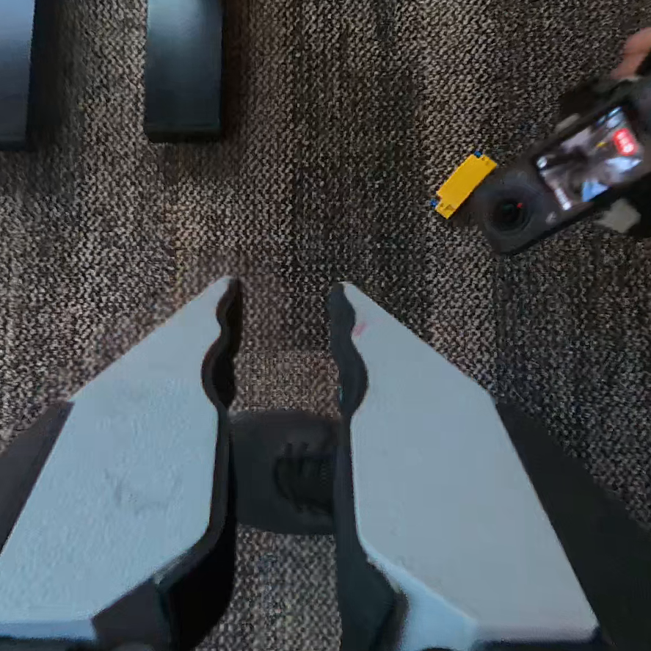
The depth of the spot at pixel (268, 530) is 0.522 m.
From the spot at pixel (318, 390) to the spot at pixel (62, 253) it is 0.285 m.
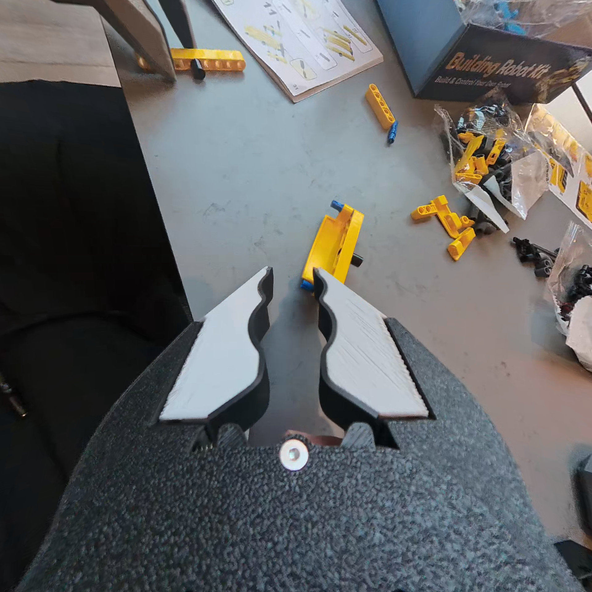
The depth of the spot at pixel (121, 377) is 0.187 m.
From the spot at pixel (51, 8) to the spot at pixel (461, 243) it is 1.506 m.
